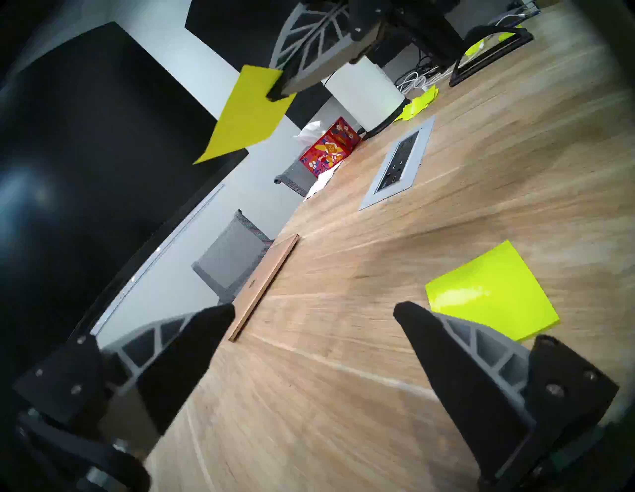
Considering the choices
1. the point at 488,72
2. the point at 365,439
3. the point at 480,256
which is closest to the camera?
the point at 365,439

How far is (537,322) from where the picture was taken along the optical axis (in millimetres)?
119

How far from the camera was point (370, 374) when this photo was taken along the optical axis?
0.194m

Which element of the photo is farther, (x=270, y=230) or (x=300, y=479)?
(x=270, y=230)

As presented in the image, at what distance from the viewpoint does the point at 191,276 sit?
2.274 metres

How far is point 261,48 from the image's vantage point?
112.8 cm

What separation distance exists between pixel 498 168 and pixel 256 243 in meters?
1.209

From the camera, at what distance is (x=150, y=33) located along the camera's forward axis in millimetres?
1583

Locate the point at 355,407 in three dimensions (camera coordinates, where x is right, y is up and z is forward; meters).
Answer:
(0.032, -0.131, 0.183)

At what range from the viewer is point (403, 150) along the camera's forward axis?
0.480 m

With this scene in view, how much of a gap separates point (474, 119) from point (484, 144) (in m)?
0.096

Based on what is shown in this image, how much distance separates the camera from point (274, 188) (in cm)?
273.0

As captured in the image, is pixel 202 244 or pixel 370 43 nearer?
pixel 370 43

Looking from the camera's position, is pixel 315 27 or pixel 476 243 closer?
pixel 315 27

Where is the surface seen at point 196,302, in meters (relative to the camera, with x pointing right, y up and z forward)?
(-1.156, -0.562, 2.258)

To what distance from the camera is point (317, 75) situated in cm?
13.9

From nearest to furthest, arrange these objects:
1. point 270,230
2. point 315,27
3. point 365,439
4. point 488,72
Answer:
1. point 315,27
2. point 365,439
3. point 488,72
4. point 270,230

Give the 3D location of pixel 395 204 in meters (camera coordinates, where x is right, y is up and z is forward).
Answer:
(0.120, 0.060, 0.359)

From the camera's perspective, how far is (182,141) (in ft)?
1.103

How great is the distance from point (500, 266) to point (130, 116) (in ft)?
1.499

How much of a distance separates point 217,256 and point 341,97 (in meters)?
1.022

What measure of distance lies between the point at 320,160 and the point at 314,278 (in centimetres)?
71.0

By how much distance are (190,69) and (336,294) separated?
8.470 feet
